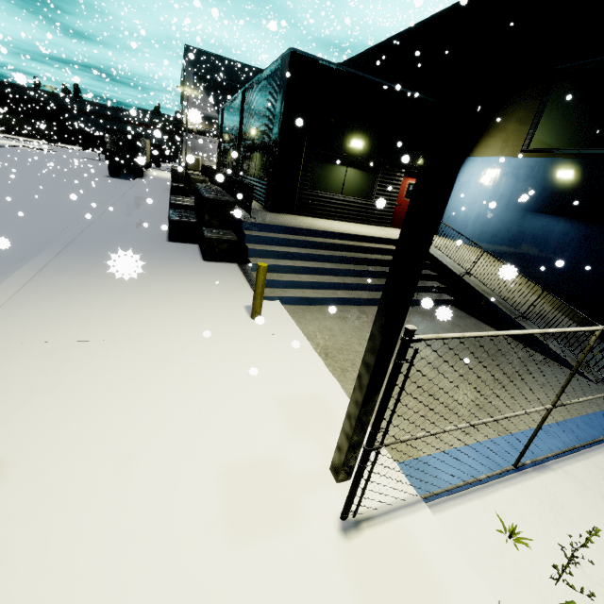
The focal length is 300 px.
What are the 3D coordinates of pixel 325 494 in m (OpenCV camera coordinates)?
(0.23, 1.91, 3.00)

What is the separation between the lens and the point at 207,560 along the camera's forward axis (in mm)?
2342

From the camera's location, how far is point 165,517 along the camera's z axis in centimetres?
256

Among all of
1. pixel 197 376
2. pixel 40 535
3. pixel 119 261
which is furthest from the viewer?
pixel 197 376

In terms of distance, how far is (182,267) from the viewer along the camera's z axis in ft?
27.2

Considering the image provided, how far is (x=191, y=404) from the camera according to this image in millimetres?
3781

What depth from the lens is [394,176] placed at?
12.9 m

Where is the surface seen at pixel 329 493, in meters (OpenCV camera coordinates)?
(0.28, 1.91, 3.02)

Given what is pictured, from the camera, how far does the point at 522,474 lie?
3.89m

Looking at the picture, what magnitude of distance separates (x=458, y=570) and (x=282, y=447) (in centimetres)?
189

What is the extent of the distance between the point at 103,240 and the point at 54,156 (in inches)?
1597

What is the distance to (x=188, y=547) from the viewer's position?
239 centimetres

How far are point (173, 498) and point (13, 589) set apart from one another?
1047 millimetres

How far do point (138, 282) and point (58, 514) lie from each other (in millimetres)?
5211

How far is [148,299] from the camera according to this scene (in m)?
6.17

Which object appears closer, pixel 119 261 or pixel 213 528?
pixel 119 261

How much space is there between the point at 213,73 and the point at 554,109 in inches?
1645

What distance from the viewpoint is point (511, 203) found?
11562 millimetres

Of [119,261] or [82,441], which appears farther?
[82,441]

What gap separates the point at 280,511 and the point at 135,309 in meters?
4.53

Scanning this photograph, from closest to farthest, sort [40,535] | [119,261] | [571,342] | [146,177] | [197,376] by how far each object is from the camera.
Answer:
[119,261], [40,535], [197,376], [571,342], [146,177]

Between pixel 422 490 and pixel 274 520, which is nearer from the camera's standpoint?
pixel 274 520

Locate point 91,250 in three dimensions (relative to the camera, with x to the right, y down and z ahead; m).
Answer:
(-5.76, -1.41, 8.25)
